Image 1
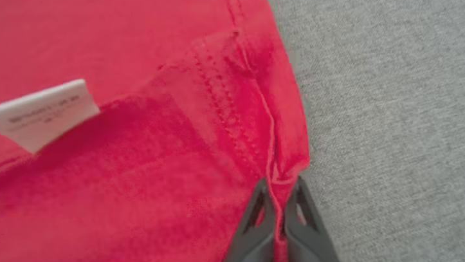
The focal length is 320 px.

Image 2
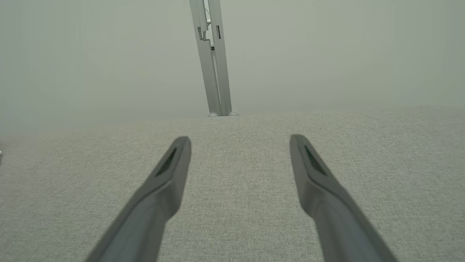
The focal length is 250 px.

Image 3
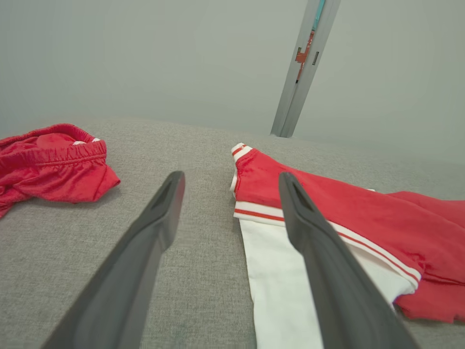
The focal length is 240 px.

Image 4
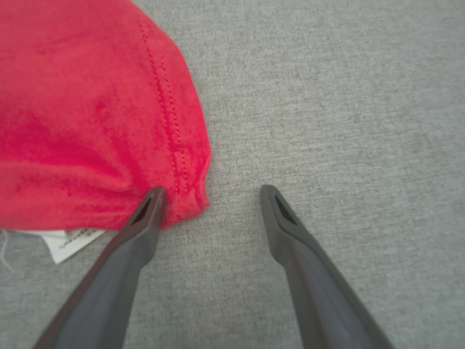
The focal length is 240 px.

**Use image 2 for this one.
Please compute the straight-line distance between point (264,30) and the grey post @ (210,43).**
6.0 inches.

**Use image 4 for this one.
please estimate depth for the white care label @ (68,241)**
3.5 inches.

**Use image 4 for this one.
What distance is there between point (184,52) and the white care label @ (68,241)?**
4.2 inches.

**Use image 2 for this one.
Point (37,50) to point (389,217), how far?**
38.6 inches.

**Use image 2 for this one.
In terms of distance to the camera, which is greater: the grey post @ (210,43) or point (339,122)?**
The grey post @ (210,43).

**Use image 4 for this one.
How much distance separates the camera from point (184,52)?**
4.9 inches.

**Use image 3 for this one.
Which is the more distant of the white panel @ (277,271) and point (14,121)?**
Point (14,121).

